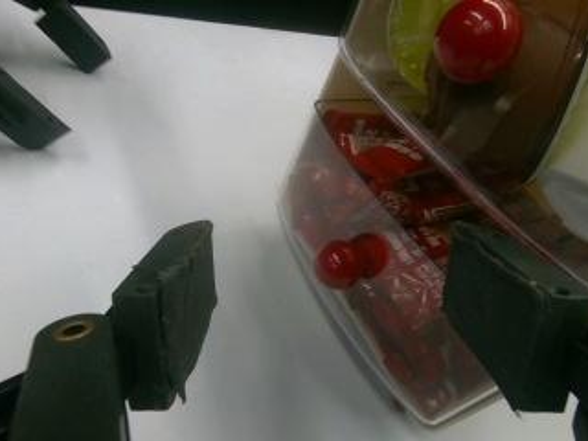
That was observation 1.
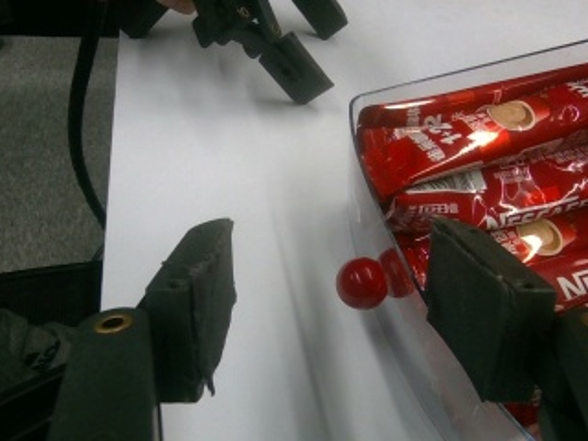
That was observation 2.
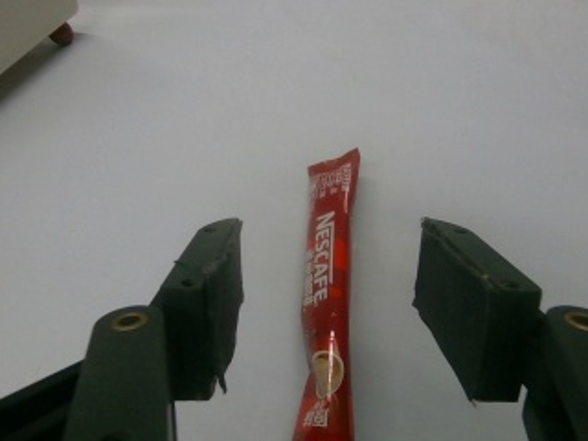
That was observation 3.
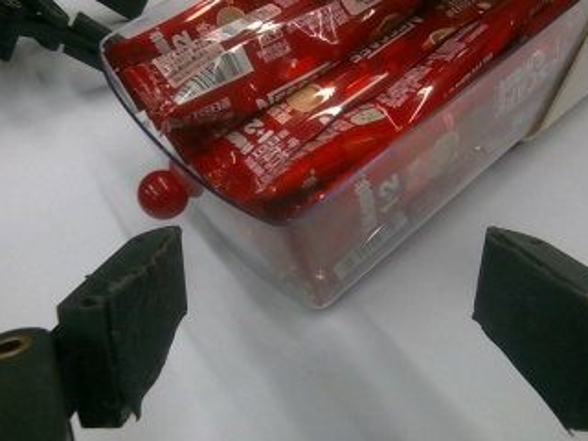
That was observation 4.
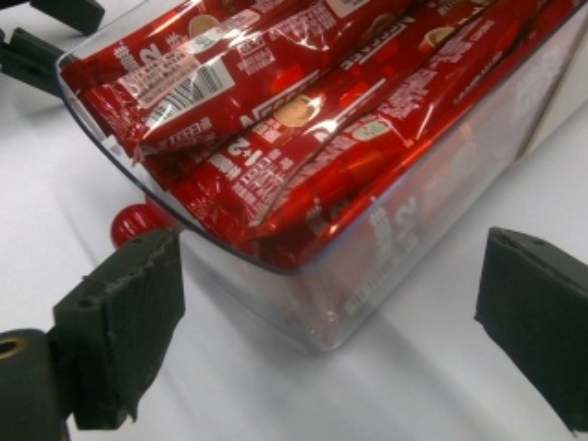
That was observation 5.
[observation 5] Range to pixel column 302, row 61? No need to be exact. About 14 cm.
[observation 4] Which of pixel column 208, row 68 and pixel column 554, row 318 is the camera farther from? I think pixel column 208, row 68.
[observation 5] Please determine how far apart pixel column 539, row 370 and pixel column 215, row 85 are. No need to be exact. It comes to 11 cm.
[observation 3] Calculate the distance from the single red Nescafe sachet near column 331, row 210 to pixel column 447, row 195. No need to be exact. Estimated: 6 cm.
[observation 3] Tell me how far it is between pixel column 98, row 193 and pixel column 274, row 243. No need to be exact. Roughly 10 cm in a straight line.
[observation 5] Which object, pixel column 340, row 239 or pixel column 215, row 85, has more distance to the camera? Pixel column 215, row 85 is the farther one.
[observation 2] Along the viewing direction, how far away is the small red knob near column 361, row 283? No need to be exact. Depth: 12 cm.
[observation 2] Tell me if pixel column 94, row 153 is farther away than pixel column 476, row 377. yes
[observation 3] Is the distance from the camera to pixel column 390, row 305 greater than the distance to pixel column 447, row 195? no
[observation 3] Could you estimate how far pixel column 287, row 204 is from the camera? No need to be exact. Approximately 18 cm.
